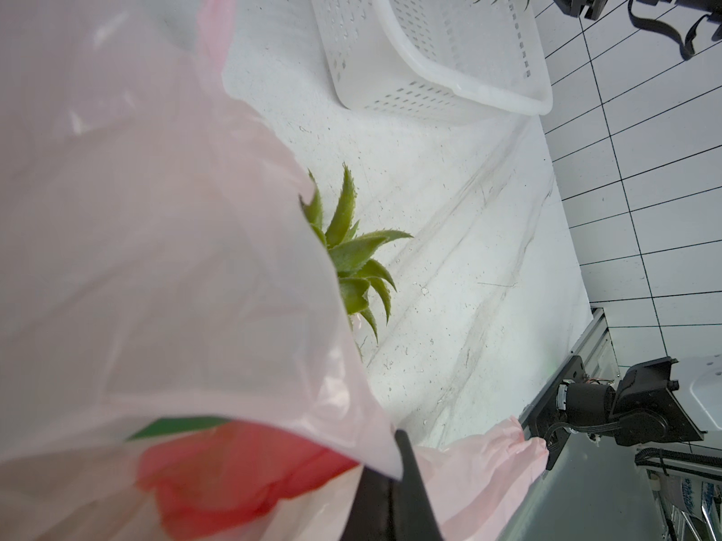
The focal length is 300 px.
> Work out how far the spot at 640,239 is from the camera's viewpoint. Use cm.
~53.5 cm
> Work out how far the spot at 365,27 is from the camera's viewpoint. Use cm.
~19.9 cm
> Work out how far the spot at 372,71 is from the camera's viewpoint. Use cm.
~22.0 cm
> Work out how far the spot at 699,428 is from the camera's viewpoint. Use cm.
~30.1 cm
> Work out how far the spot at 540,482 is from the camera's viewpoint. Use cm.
~37.4 cm
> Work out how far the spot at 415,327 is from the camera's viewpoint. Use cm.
~29.2 cm
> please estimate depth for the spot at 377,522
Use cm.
~6.2 cm
